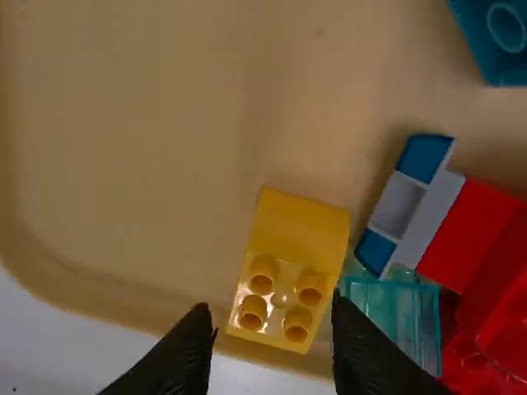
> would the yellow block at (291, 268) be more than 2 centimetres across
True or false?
true
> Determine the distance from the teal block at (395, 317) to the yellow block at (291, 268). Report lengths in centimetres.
4.3 centimetres
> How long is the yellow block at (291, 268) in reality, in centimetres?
5.6 centimetres
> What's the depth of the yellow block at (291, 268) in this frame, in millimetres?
107 millimetres
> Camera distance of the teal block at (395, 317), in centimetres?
11.4 centimetres
